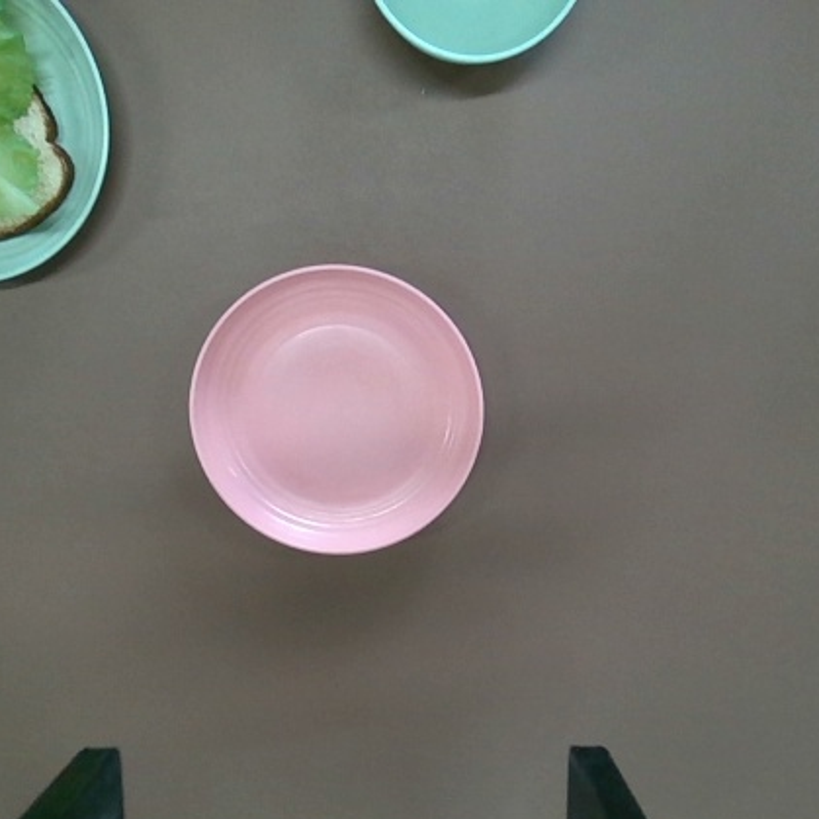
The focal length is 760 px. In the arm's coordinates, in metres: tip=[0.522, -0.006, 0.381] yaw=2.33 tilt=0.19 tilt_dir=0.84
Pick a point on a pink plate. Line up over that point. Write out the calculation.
Pink plate: at (335, 395)
Spot straight below the gripper: (370, 416)
Error right in the picture: about -0.024 m
Error up in the picture: about 0.015 m
Picture right, in the arm's axes = (cos(yaw), sin(yaw)) = (cos(2.33), sin(2.33)) = (-0.688, 0.725)
Picture up, in the arm's axes = (-sin(yaw), cos(yaw)) = (-0.725, -0.688)
Move = error right * picture right + error up * picture up = -0.024 * (-0.688, 0.725) + 0.015 * (-0.725, -0.688) = (0.006, -0.028) m
Target = tip + move = (0.522, -0.006) + (0.006, -0.028) = (0.528, -0.034) m
Distance to move = sqrt(0.006^2 + (-0.028)^2) = 0.029 m
Lined up to begin with (within 0.02 m)? 0.029 >= 0.02, so no
